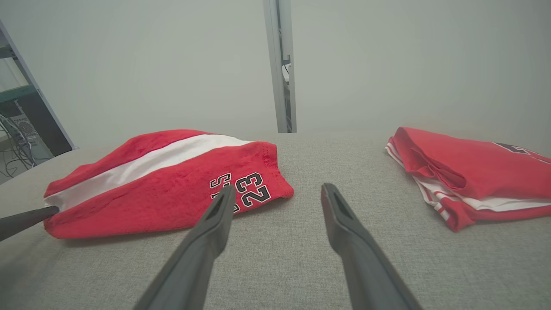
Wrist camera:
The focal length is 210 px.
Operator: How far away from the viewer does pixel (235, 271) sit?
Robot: 19.2 centimeters
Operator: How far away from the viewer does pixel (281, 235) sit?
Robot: 21.9 centimeters
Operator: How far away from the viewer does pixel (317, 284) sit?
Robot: 17.6 centimeters
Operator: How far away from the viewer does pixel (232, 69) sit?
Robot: 68.4 centimeters
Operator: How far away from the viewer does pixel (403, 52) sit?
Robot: 59.0 centimeters
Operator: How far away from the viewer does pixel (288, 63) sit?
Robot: 66.4 centimeters
